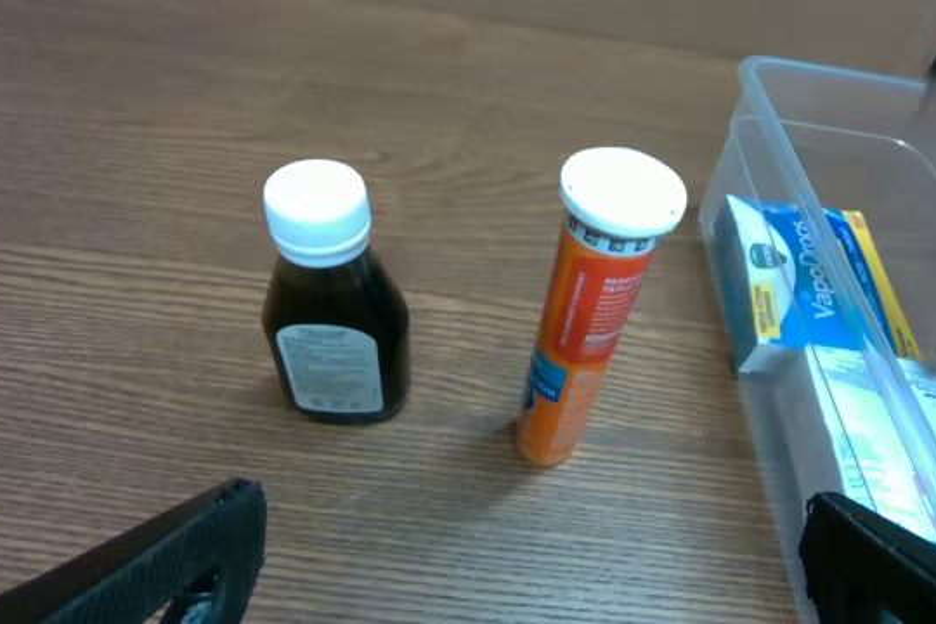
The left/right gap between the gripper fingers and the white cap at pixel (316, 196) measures 63 mm left.
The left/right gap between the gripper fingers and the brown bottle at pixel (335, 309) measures 64 mm left.
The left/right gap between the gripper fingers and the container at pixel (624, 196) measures 24 mm right.
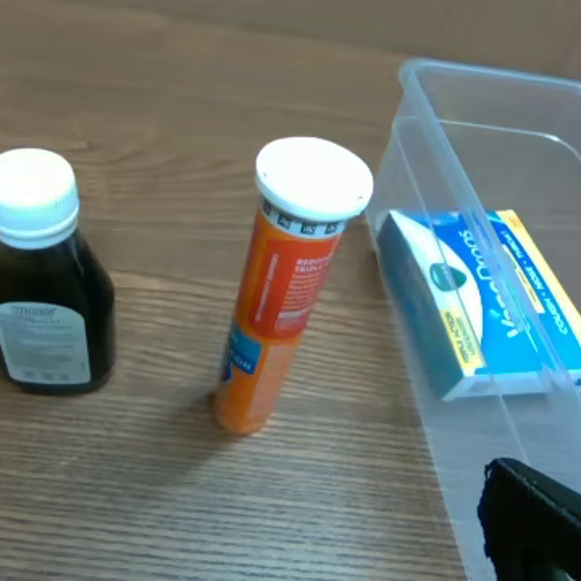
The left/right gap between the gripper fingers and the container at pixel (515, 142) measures 188 mm right.
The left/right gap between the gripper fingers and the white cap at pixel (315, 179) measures 24 mm right.
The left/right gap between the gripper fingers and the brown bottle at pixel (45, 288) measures 64 mm left.
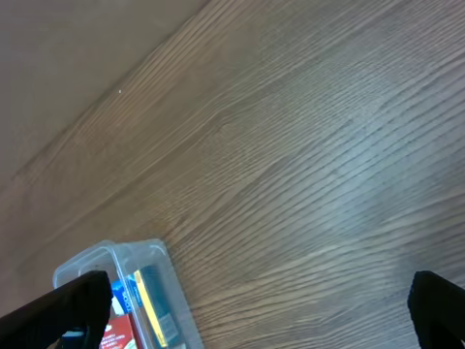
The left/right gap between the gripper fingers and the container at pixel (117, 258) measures 170 mm left.
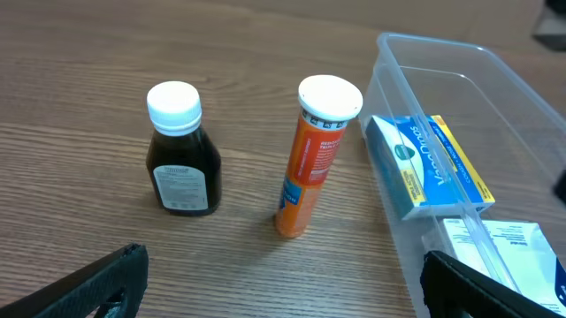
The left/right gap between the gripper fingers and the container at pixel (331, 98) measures 24 mm right.
